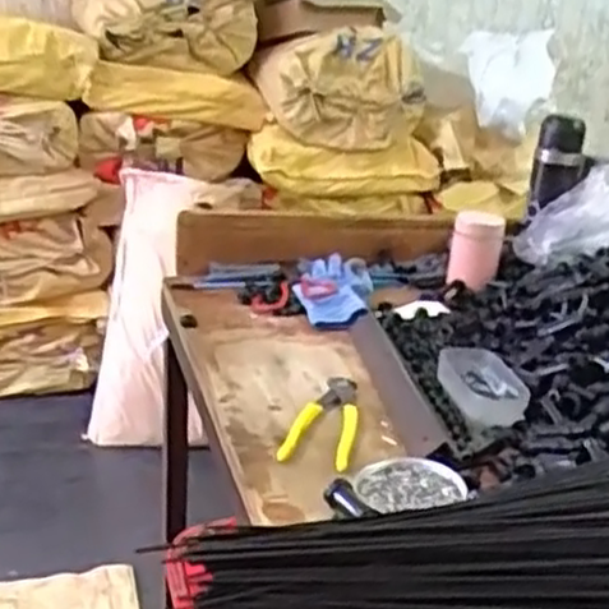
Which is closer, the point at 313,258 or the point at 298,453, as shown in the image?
the point at 298,453

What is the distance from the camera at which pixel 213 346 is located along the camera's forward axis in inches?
40.16

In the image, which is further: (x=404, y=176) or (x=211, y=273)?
(x=404, y=176)

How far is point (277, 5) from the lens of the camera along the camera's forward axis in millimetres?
2198

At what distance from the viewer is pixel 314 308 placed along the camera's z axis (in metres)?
1.09

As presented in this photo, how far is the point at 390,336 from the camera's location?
1029mm

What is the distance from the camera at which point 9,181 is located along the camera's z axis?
218.5 centimetres

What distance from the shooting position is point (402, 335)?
1031 mm

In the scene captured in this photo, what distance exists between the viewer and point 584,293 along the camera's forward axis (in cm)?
97.4

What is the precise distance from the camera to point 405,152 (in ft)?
7.02

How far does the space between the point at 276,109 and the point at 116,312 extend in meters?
0.61

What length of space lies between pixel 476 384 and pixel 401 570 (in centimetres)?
43.6

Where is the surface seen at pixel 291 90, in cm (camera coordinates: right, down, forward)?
(-2.6, -47.0, 206.2)

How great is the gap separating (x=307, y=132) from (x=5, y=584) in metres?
1.13

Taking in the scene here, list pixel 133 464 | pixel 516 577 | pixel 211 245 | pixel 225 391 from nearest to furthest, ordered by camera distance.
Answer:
pixel 516 577 < pixel 225 391 < pixel 211 245 < pixel 133 464

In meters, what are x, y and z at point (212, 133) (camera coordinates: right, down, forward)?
(-0.217, -0.406, 2.240)

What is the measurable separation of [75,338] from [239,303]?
4.217 feet

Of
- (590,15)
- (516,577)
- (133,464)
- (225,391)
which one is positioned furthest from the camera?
(590,15)

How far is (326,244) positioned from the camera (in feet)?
4.01

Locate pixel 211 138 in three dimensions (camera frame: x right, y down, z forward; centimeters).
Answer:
(-22.0, -39.4, 224.1)

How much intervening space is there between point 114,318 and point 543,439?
1576mm

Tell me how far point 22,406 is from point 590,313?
1692 mm

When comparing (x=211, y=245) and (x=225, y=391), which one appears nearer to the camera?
(x=225, y=391)
